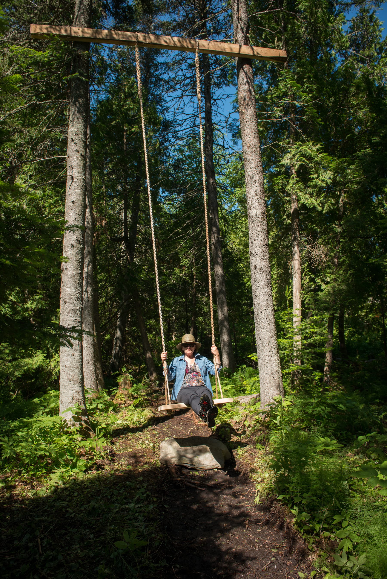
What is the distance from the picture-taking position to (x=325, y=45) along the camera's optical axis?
9.02 meters

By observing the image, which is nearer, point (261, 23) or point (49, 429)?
point (49, 429)

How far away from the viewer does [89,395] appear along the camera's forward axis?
22.7 ft

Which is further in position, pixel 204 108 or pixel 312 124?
pixel 204 108

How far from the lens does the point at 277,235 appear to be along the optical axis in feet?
34.3

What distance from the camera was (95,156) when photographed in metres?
9.09

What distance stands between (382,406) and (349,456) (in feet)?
7.90

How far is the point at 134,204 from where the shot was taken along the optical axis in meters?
10.9

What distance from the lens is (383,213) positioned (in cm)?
771

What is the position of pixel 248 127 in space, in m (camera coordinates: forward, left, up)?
(5.73, -0.96, 2.86)

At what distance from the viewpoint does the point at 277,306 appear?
11.9 metres

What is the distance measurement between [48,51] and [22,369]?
6.43m

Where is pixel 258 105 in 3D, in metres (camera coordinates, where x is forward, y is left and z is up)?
(9.73, -1.96, 5.50)

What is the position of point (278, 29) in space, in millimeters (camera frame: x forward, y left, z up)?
(8906, -2335, 7118)

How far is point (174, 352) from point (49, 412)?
37.1 feet

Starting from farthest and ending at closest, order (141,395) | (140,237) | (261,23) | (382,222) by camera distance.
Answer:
(140,237) → (261,23) → (141,395) → (382,222)

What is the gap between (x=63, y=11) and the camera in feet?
22.3

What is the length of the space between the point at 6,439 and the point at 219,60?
11.4 m

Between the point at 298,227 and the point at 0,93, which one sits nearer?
the point at 0,93

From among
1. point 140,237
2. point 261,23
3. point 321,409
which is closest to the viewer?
point 321,409

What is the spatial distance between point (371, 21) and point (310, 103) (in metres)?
4.09

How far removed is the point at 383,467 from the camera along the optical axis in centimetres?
242

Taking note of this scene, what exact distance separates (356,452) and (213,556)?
6.95ft
